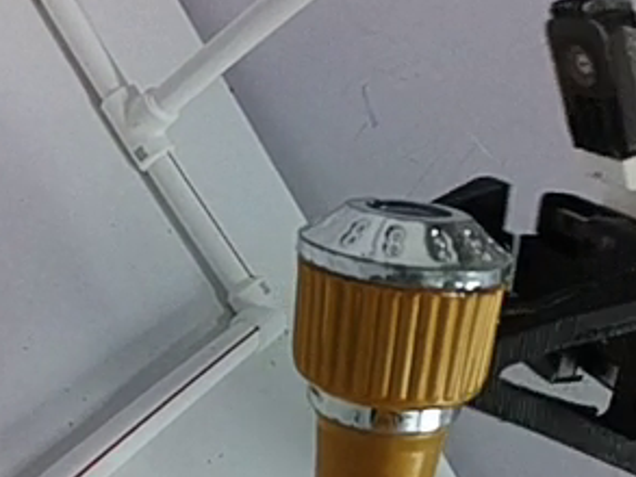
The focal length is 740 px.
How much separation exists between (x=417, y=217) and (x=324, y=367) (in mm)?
30

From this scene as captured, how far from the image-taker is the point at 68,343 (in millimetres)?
451

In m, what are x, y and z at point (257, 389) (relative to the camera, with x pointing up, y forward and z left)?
(-0.117, 0.567, 0.048)

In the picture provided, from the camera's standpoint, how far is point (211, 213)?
0.587 m

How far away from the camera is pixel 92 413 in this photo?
1.430 feet

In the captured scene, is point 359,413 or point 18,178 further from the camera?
point 18,178

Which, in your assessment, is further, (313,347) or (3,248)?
(3,248)

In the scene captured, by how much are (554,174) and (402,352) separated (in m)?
0.606

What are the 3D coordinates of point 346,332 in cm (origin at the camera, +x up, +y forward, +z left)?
(-1.5, 12.0, -0.5)

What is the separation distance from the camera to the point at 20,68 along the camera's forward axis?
1.779ft

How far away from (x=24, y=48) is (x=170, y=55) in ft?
0.624

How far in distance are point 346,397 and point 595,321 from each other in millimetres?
96

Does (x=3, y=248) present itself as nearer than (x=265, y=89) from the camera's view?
Yes

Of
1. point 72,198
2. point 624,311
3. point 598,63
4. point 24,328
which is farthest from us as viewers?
point 72,198

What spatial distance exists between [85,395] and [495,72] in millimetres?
478

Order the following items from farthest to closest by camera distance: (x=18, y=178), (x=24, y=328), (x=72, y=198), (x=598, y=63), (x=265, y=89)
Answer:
(x=265, y=89) → (x=72, y=198) → (x=18, y=178) → (x=24, y=328) → (x=598, y=63)

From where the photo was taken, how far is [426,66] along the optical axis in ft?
2.361

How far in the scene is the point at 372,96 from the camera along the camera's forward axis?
29.51 inches

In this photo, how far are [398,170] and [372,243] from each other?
0.639 m

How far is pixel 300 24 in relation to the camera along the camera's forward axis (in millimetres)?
771

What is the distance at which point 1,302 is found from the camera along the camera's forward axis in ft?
1.395

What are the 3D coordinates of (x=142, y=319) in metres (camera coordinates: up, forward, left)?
(-0.056, 0.513, 0.125)

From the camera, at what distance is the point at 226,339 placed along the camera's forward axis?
1.836ft
